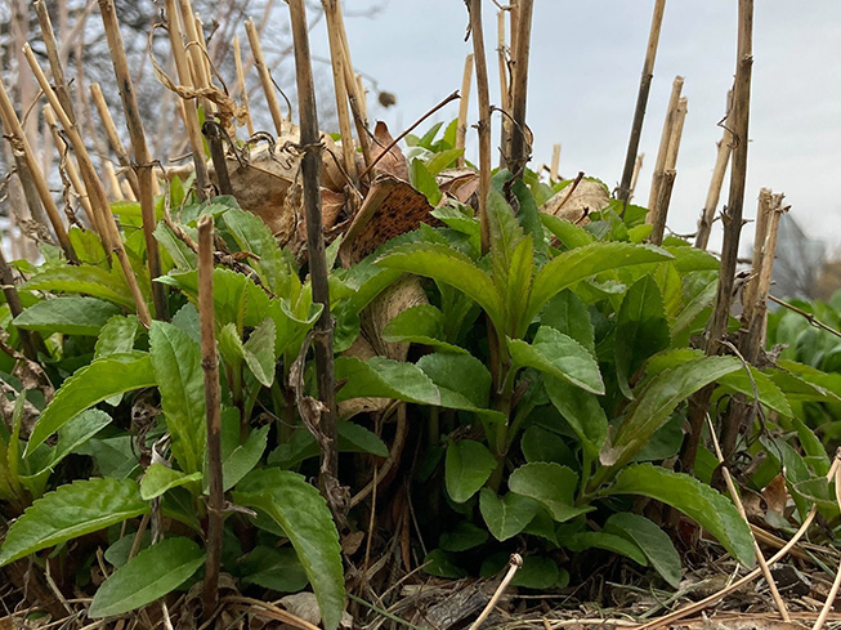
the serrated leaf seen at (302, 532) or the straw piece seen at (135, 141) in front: The serrated leaf.
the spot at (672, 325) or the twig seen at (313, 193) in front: The twig seen at (313, 193).
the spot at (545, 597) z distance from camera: 47.8 cm.
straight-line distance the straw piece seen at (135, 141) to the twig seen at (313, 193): 10.0 cm.
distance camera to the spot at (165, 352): 42.4 cm.
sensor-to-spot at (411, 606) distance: 46.2 cm.
